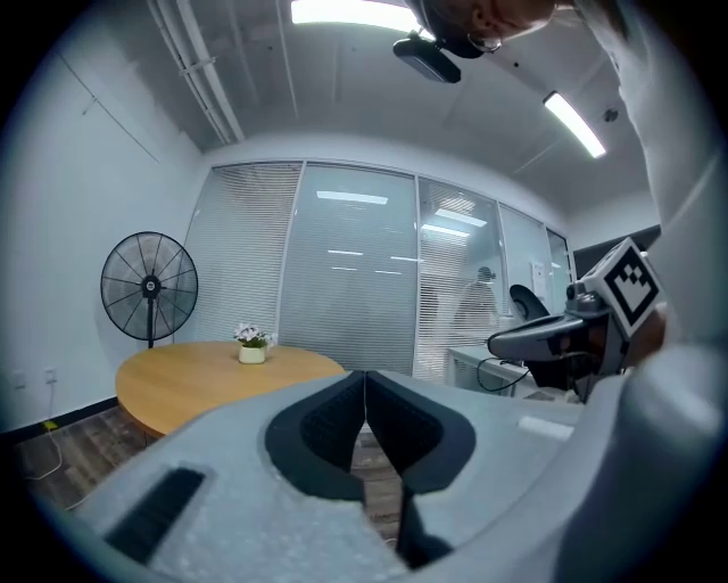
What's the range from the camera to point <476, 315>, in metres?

about 1.452 metres

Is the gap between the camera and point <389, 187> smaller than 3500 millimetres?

yes

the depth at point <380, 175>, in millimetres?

about 1485 millimetres

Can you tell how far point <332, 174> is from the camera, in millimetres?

about 1419 millimetres

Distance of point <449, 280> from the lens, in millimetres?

about 1451 millimetres

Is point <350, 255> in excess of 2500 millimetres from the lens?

no

